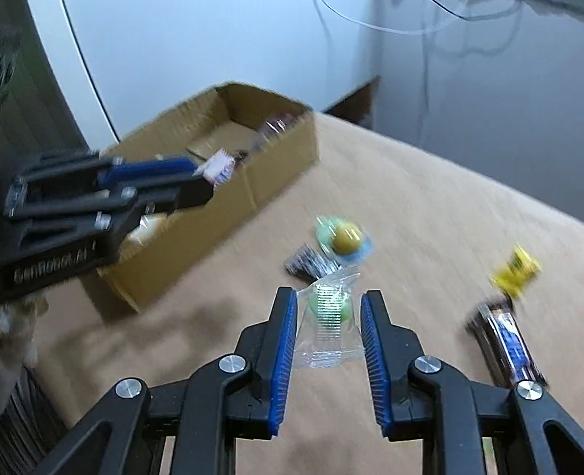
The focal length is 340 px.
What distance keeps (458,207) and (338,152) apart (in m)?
0.145

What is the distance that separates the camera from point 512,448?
0.171 ft

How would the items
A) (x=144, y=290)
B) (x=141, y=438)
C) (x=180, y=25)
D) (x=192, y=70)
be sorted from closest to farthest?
(x=141, y=438), (x=144, y=290), (x=180, y=25), (x=192, y=70)

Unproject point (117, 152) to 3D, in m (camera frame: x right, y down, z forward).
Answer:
(-0.202, -0.092, 0.347)

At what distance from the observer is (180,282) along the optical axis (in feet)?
0.942

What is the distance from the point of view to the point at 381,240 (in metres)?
0.286

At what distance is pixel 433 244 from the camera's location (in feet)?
0.899

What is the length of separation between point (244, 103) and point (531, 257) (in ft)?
1.196

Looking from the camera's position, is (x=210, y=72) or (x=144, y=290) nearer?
(x=144, y=290)

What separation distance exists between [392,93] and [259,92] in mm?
523

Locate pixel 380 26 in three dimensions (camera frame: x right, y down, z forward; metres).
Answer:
(0.192, -0.480, 0.653)

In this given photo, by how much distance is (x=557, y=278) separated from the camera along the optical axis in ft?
0.744

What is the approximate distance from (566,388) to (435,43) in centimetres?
68.3

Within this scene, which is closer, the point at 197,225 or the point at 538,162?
the point at 197,225

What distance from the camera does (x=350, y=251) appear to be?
27.7 centimetres

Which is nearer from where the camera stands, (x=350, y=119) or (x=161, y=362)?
(x=161, y=362)

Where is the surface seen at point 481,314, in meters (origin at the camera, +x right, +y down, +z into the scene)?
(0.137, 0.059, 0.218)

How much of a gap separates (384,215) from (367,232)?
0.082 feet

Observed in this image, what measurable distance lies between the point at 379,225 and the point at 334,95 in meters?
0.477

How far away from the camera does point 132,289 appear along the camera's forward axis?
255mm

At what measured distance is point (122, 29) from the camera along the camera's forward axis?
313mm

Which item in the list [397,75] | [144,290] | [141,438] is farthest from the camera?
[397,75]

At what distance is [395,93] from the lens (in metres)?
0.760
